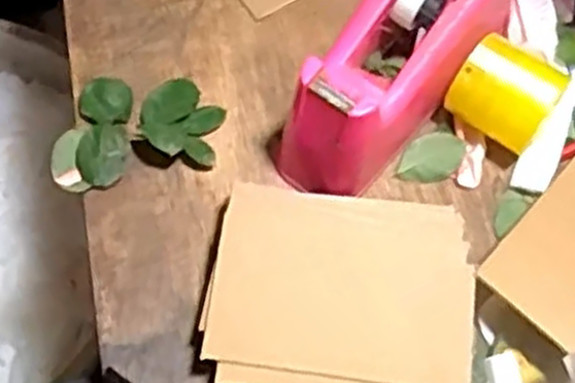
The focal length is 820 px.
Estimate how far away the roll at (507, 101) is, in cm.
52.9
